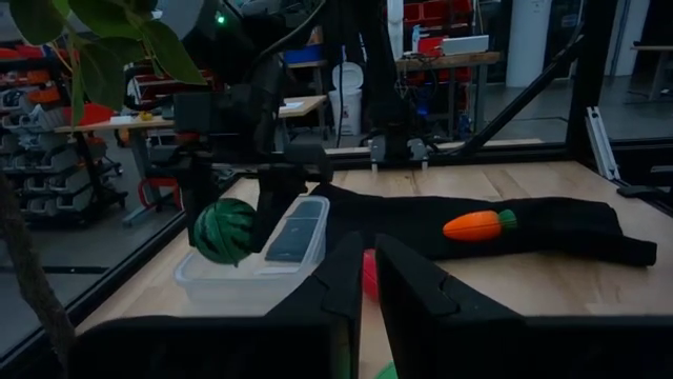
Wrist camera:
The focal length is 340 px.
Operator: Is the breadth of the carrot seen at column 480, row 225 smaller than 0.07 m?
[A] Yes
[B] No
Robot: A
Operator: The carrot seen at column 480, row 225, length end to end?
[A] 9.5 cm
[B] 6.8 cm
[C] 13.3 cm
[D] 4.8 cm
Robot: A
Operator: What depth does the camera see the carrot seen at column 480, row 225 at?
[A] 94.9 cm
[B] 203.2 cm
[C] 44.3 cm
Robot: C
